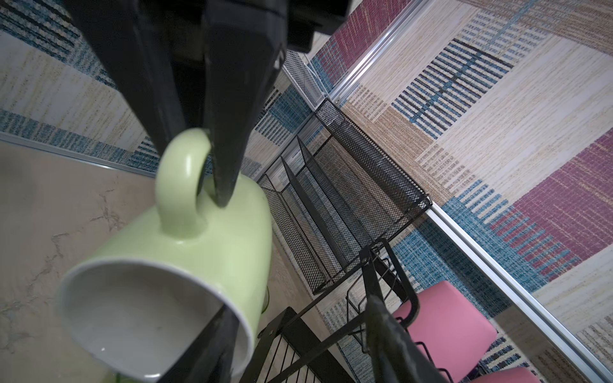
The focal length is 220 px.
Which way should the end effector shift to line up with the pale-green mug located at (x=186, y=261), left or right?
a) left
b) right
a

